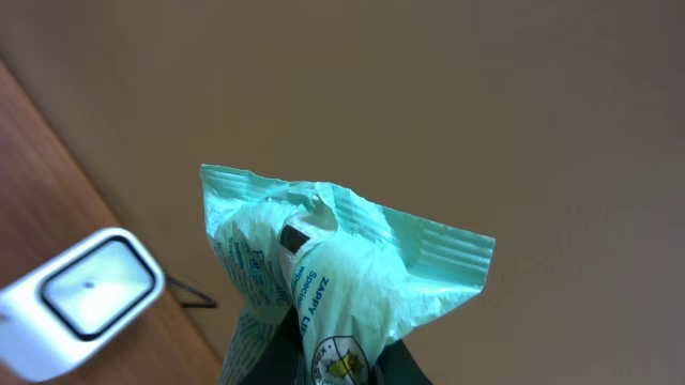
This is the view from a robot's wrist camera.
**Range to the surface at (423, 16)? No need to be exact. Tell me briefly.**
The camera is separated from the surface at (423, 16) by 10 in.

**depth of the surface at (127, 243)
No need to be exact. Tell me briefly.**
In camera coordinates, the surface at (127, 243) has a depth of 14 in.

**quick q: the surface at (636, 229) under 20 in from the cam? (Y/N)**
Y

